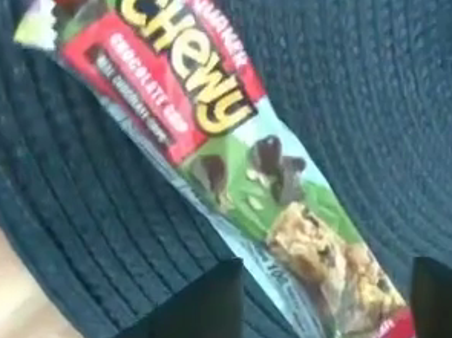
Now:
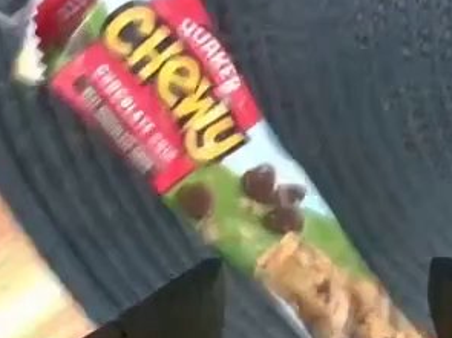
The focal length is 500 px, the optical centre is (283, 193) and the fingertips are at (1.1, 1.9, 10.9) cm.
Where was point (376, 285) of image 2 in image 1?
[365, 252]
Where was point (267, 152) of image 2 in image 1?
[272, 125]
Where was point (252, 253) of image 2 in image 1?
[262, 221]
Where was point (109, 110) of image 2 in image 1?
[123, 80]
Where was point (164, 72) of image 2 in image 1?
[178, 44]
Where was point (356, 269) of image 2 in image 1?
[350, 237]
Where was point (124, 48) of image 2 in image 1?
[139, 18]
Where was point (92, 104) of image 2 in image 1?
[106, 74]
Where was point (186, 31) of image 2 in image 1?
[198, 5]
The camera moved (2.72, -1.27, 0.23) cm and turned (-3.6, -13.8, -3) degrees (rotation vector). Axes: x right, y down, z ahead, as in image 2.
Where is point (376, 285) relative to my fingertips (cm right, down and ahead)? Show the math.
In image 1: (365, 252)
Lens distortion: small
With the camera's turn undone = (365, 252) rotated by (3.6, 13.8, 3) degrees = (493, 231)
Shift in x = 493 − 376 = 117 px
Pixels from centre = 493 − 283 = 210 px
Depth = (focal length × move right − pixels from centre × move ahead) ÷ shift = (500 × 2.72 − 210 × 0.23) ÷ 117 = (1360 − 48.3) ÷ 117 = 1311.7 ÷ 117 = 11.2 cm
Right of the camera = (x − centre x) × depth ÷ focal length = (376 − 283) × 11.2 ÷ 500 = 2.1 cm
Down from the camera = (y − centre y) × depth ÷ focal length = (285 − 193) × 11.2 ÷ 500 = 2.1 cm
Offset = (right, down, depth) − fingertips = (2.1, 2.1, 11.2) − (1.1, 1.9, 10.9) = (1.0, 0.2, 0.3) cm
Is that point where the fingertips would close? yes
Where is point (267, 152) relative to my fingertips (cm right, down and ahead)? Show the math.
In image 1: (272, 125)
Lens distortion: small
With the camera's turn undone = (272, 125) rotated by (3.6, 13.8, 3) degrees = (399, 93)
Shift in x = 399 − 267 = 132 px
Pixels from centre = 399 − 283 = 116 px
Depth = (focal length × move right − pixels from centre × move ahead) ÷ shift = (500 × 2.72 − 116 × 0.23) ÷ 132 = (1360 − 26.68) ÷ 132 = 1333.32 ÷ 132 = 10.1 cm
Right of the camera = (x − centre x) × depth ÷ focal length = (267 − 283) × 10.1 ÷ 500 = -0.3 cm
Down from the camera = (y − centre y) × depth ÷ focal length = (152 − 193) × 10.1 ÷ 500 = -0.8 cm
Offset = (right, down, depth) − fingertips = (-0.3, -0.8, 10.1) − (1.1, 1.9, 10.9) = (-1.4, -2.7, -0.8) cm
Is that point where the fingertips would close? no
